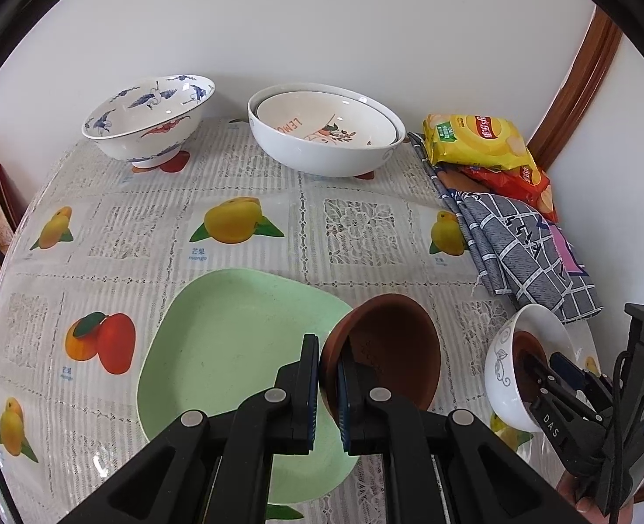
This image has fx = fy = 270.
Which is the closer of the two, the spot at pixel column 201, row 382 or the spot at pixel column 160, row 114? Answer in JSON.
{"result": "spot at pixel column 201, row 382"}
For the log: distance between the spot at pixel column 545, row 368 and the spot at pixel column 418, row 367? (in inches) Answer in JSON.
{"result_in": 6.1}
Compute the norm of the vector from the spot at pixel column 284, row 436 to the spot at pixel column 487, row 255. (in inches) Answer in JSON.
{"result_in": 11.4}
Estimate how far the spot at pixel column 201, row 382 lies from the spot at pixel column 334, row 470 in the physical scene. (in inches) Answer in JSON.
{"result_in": 4.1}
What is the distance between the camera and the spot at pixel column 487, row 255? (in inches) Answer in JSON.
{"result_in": 10.4}
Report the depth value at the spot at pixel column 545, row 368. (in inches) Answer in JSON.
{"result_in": 6.3}
